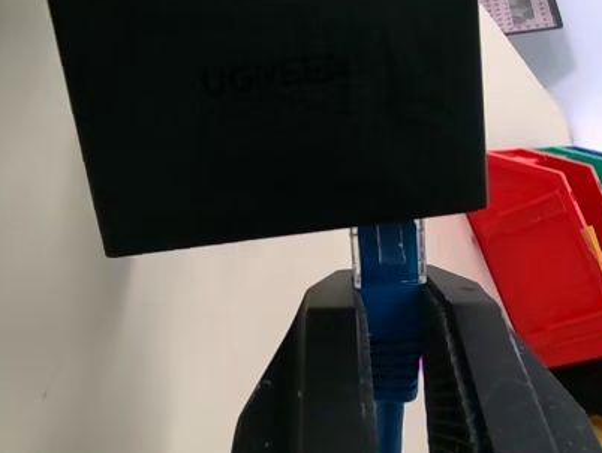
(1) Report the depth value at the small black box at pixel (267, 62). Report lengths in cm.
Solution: 8 cm
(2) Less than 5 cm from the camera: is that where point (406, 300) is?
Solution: no
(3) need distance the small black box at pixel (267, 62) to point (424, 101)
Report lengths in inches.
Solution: 1 in
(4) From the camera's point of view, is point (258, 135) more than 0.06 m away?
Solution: yes
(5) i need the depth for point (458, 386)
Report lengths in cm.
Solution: 7 cm
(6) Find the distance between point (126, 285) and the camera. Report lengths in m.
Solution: 0.20 m
